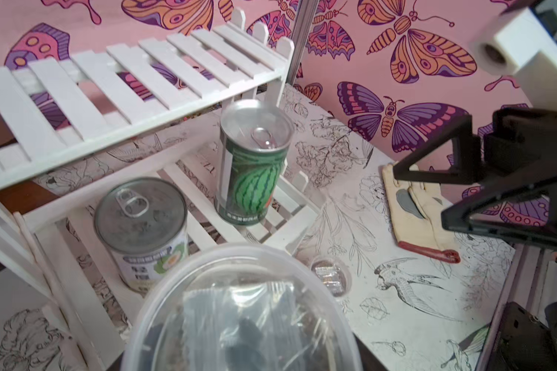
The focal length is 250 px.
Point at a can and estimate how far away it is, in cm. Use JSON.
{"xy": [257, 126], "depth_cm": 24.4}
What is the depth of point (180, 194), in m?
0.228
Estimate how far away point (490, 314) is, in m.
0.446
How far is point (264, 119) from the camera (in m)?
0.251
